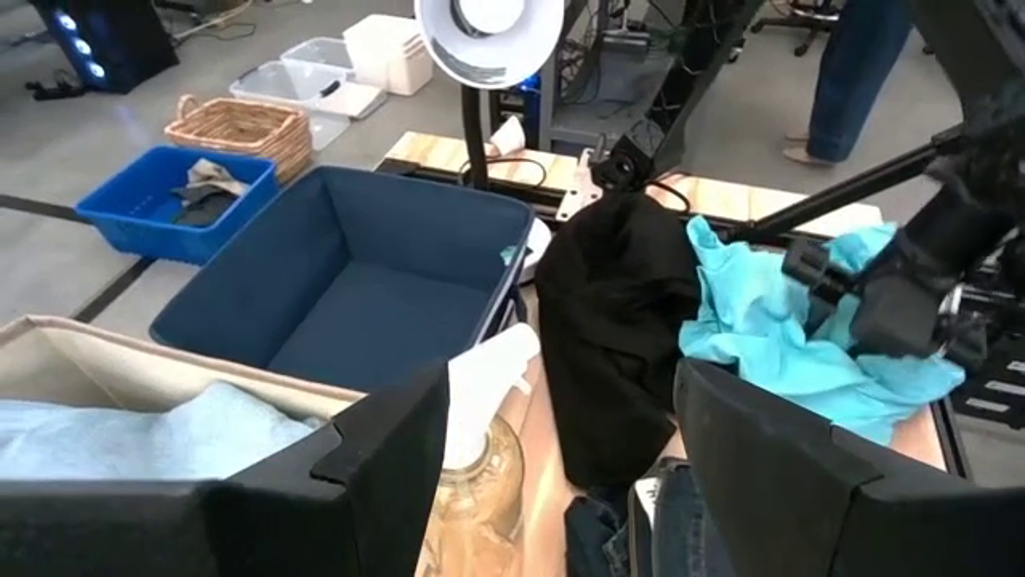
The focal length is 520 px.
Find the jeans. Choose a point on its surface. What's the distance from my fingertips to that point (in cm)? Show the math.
Where the fingertips would meet: pixel (565, 383), depth ≈ 11.0 cm
Jeans: pixel (884, 24), depth ≈ 181.9 cm
Forward = object depth - fingertip depth = 181.9 - 11.0 = 170.9 cm
Right of the fingertips ≈ 129.4 cm
Down from the fingertips ≈ -97.1 cm
Distance = sqrt(forward^2 + right^2 + down^2) = sqrt(170.9^2 + 129.4^2 + (-97.1)^2) = 235.3 cm
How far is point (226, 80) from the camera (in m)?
2.921
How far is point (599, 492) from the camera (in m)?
0.459
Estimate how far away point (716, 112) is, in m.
2.651
